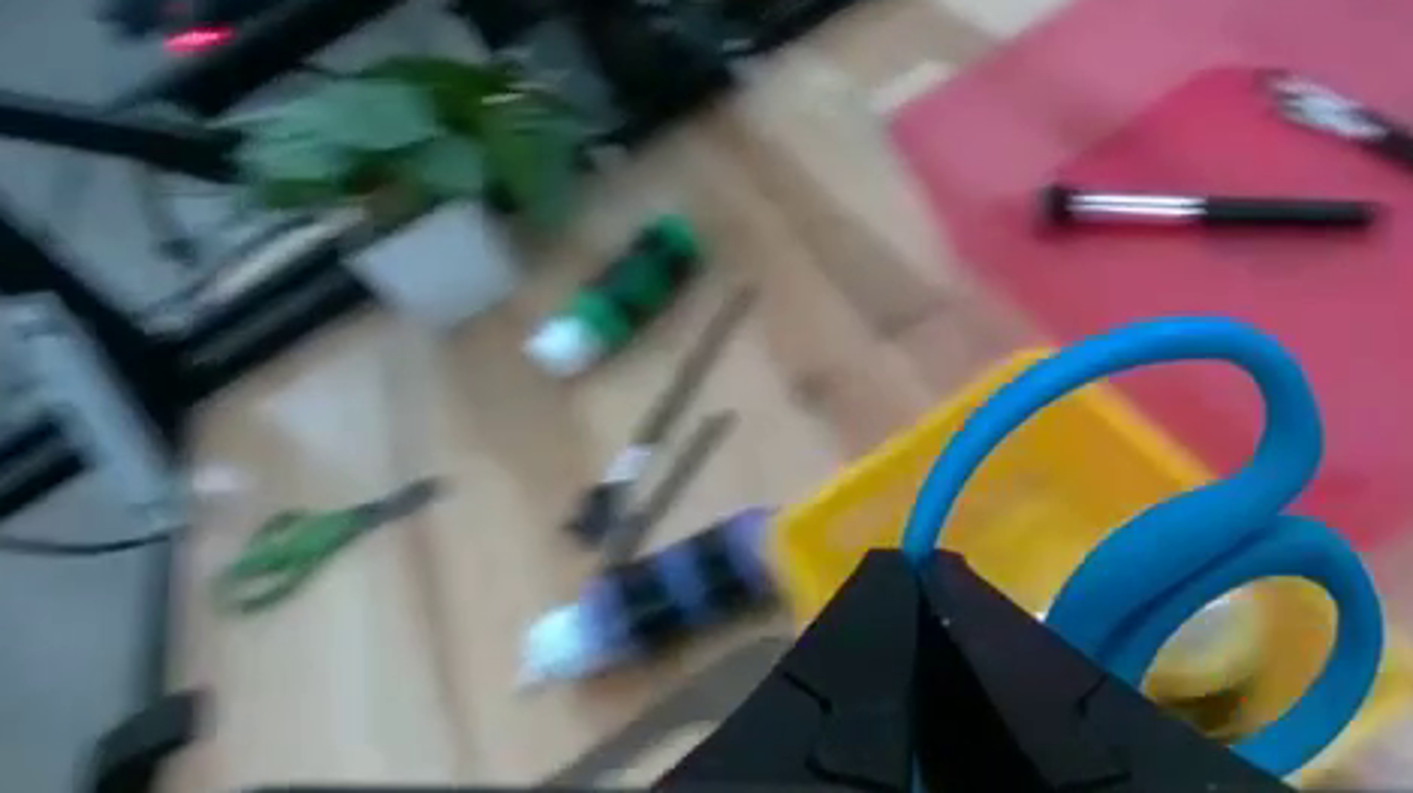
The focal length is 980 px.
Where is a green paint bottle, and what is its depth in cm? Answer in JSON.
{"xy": [649, 272], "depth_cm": 48.9}
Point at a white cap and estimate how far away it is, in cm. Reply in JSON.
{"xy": [561, 345], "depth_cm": 47.9}
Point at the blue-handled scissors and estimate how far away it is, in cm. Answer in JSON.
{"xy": [1212, 541], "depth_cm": 12.0}
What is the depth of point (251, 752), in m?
0.415
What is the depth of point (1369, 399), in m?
0.335
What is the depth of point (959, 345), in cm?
42.0
